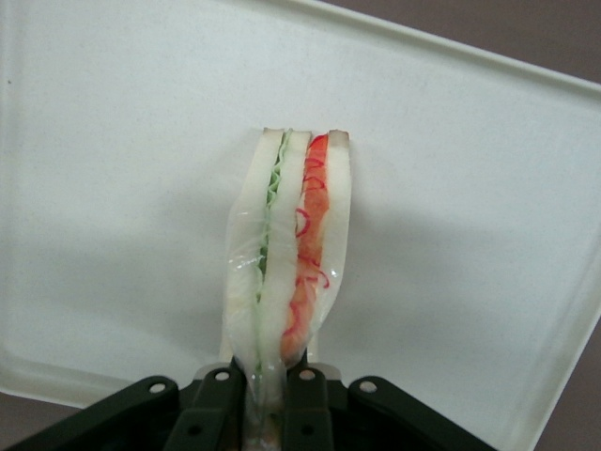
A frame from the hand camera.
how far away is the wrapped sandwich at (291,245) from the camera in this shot 13.6 centimetres
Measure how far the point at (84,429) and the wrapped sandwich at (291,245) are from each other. 8.1 centimetres
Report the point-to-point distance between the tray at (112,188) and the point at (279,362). 15.5 centimetres
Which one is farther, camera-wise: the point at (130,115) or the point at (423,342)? the point at (423,342)
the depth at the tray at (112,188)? 21.2 centimetres
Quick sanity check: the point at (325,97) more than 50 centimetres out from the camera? no
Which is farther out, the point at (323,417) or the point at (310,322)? the point at (310,322)
